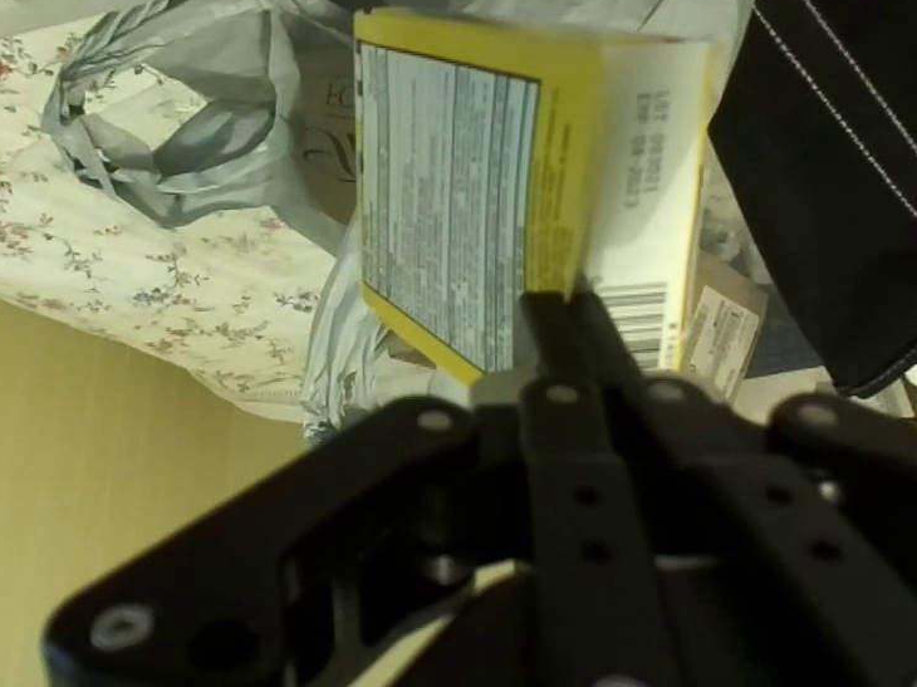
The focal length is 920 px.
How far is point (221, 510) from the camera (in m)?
0.102
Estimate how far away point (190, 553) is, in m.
0.095
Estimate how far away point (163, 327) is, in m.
1.040
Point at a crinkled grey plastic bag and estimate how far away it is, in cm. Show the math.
Position in the image: (230, 38)
Endpoints: (49, 99), (294, 110)
Apparent span = √((294 − 49)² + (110 − 99)²) = 245 px
Real span ≈ 10.3 cm
Distance = focal length × real span / apparent span = 920 × 10.3 / 245 = 38.7 cm
